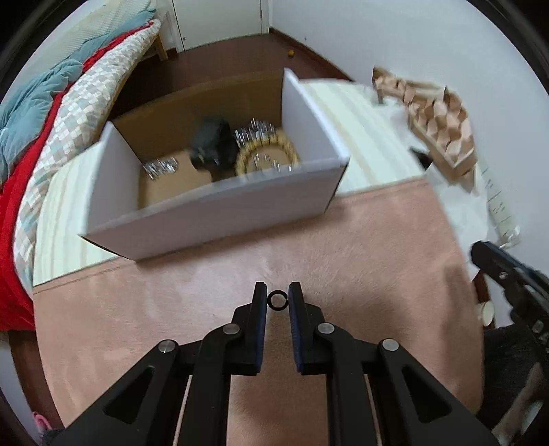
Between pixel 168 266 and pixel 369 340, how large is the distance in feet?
0.574

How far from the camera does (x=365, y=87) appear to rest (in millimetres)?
613

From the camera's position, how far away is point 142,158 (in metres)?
0.190

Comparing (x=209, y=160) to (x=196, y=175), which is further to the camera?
(x=196, y=175)

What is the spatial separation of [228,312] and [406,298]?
147 millimetres

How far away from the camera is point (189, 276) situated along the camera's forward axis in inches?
6.17

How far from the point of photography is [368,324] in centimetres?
14.3

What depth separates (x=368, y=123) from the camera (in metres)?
0.224

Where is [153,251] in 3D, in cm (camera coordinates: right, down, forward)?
(-10.0, 1.5, 15.1)

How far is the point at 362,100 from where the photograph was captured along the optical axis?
245 millimetres

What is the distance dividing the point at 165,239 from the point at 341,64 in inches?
52.42

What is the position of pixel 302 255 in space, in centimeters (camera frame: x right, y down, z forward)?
(2.1, 1.7, 16.4)

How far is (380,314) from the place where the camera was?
146mm

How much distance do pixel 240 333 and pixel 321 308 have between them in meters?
0.092

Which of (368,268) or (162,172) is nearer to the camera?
(368,268)

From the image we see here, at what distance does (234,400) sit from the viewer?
12.1 centimetres

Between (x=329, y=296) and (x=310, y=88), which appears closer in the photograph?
(x=329, y=296)
